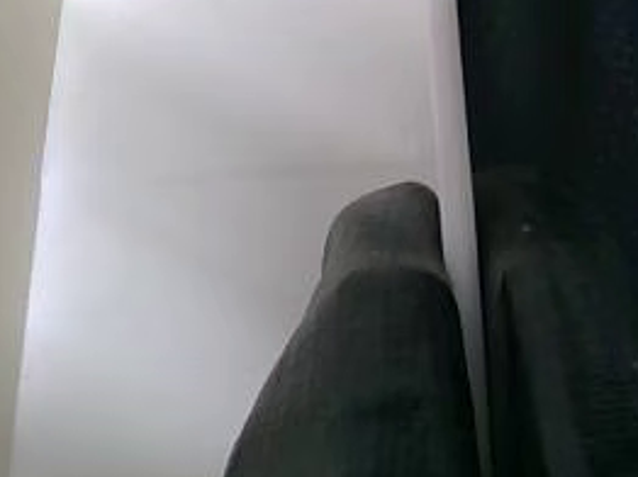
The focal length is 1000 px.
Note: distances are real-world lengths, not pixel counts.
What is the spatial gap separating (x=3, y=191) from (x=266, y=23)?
0.043 meters

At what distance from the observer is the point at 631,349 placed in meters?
0.063

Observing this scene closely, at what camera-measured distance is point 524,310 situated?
6.7 centimetres

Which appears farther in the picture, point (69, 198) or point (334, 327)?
point (69, 198)

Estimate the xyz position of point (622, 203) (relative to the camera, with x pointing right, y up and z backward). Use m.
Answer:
(0.034, 0.004, -0.109)

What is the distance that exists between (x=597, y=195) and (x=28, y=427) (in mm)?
73

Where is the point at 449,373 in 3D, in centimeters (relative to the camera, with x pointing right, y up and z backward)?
(0.8, -0.9, -6.4)

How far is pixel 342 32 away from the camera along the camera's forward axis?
13.8 centimetres

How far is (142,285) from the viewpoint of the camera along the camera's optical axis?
0.423 ft

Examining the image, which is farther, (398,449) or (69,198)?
(69,198)

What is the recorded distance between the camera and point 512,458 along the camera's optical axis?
2.48 inches

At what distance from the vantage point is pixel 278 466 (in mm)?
62

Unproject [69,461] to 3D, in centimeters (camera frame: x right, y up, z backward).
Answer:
(-2.9, -2.6, -12.2)

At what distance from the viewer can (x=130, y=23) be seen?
0.146m

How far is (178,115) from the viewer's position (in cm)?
13.8

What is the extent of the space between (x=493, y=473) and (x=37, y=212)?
8.8cm

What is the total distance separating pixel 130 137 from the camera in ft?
0.454

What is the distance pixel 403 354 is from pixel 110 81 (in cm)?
9.1

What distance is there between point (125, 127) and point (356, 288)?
0.255 ft
